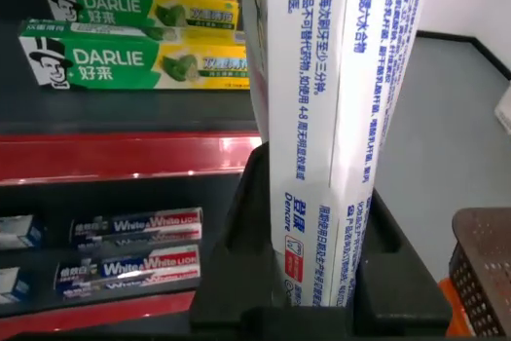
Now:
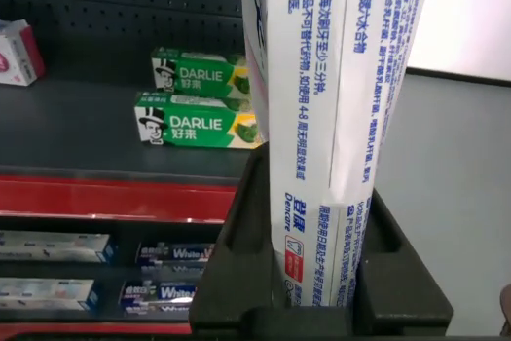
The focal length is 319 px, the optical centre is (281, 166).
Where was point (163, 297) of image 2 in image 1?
[107, 274]
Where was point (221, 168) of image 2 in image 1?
[148, 111]
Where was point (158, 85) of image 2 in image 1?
[57, 17]
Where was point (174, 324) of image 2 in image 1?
[124, 301]
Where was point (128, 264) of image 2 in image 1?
[60, 243]
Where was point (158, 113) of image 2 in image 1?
[55, 46]
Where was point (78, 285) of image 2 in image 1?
out of view
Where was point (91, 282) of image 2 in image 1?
[15, 270]
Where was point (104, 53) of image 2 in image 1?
out of view
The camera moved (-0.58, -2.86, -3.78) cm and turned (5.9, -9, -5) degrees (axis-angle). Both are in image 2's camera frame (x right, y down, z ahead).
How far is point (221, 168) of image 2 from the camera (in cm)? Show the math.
In image 1: (148, 111)
Lens distortion: small
With the camera's turn undone = (148, 111) rotated by (-5.9, 9, 5) degrees = (208, 138)
Parallax in y = 138 - 168 = -30 px
Pixels from centre = 138 - 166 = -28 px
Depth = (focal length · move down - pixels from centre · move ahead) / parallax = (319 · (-2.86) - (-28) · (-3.78)) / (-30) = (-912.34 - 105.84) / (-30) = -1018.18 / (-30) = 33.9 cm
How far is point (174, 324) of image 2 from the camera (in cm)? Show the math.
In image 1: (124, 301)
Lens distortion: small
With the camera's turn undone = (124, 301) rotated by (-5.9, 9, 5) degrees = (165, 319)
Parallax in x = 165 - 174 = -9 px, too small to triangulate
Depth ≈ 60.5 cm
